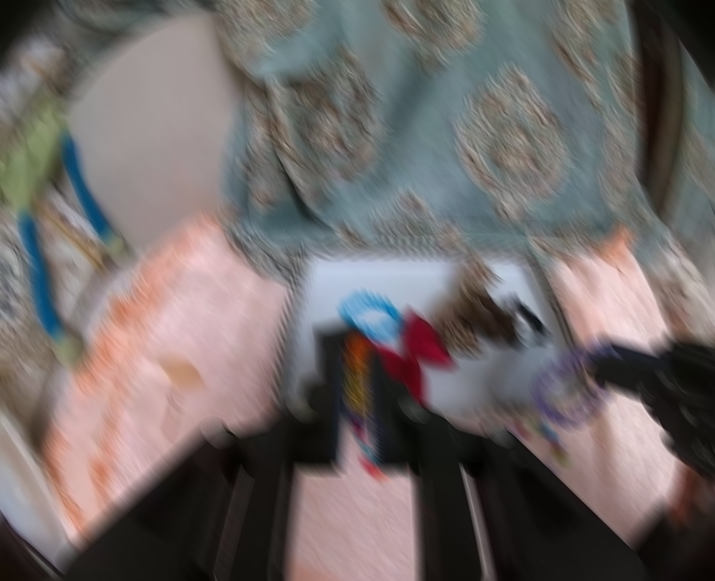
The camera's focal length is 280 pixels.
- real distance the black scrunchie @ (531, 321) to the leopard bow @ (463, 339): 0.10 m.
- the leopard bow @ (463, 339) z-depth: 0.30 m.
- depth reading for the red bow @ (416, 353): 0.27 m.
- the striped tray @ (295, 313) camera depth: 0.31 m.
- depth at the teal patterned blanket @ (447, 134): 0.34 m.
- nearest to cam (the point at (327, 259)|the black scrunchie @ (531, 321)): The black scrunchie @ (531, 321).
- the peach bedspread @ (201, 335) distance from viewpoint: 0.32 m.
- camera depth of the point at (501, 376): 0.27 m.
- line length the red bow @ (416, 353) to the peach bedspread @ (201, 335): 0.27 m.
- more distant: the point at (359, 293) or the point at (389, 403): The point at (359, 293).
